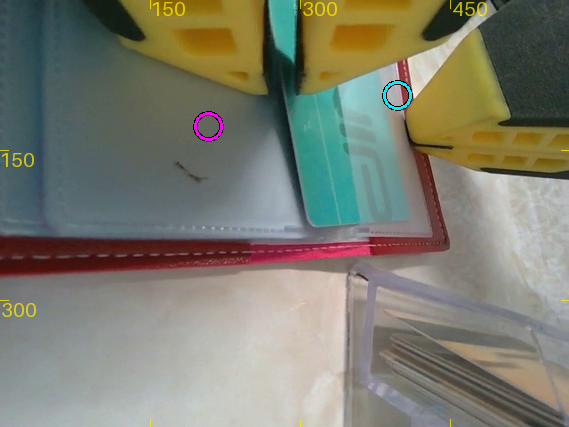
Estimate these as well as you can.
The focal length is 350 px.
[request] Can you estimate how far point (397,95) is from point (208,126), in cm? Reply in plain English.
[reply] roughly 9.8 cm
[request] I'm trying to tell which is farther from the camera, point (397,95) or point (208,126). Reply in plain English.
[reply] The more distant is point (397,95).
